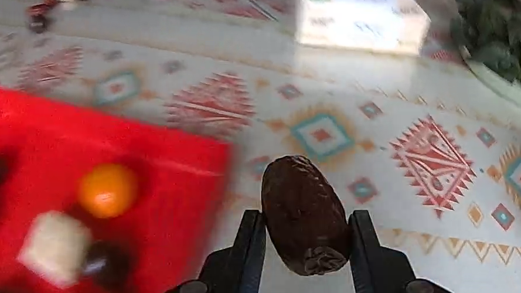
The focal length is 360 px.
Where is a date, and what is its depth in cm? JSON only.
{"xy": [305, 224], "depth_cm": 10.9}
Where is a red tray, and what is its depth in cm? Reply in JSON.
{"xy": [73, 130], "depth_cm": 23.2}
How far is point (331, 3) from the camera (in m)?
0.34
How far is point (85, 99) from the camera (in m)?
0.27
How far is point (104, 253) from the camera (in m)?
0.16
